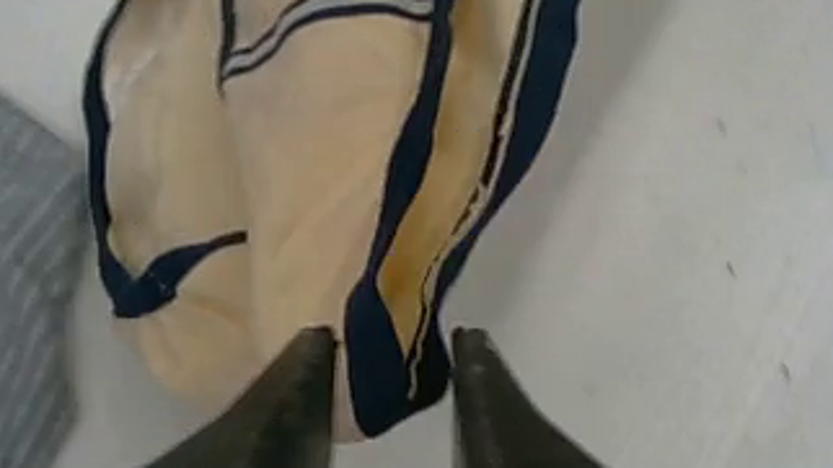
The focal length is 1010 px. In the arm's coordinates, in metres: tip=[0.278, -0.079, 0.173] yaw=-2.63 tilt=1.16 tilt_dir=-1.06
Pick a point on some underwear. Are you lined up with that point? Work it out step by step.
Underwear: pixel (358, 42)
Where the gripper would land if lowered vertically: (413, 433)
Error right in the image ≈ -0.010 m
Error up in the image ≈ 0.058 m
Image right, in the arm's axes = (cos(yaw), sin(yaw)) = (cos(-2.63), sin(-2.63)) = (-0.872, -0.490)
Image up, in the arm's axes = (-sin(yaw), cos(yaw)) = (0.490, -0.872)
Move = error right × image right + error up × image up = -0.010 × (-0.872, -0.490) + 0.058 × (0.490, -0.872) = (0.037, -0.046) m
New position = tip + move = (0.278, -0.079) + (0.037, -0.046) = (0.315, -0.125) m
Distance to move = √(0.037² + (-0.046)²) = 0.059 m
Lined up (within 0.02 m)? 0.059 ≥ 0.02, so no
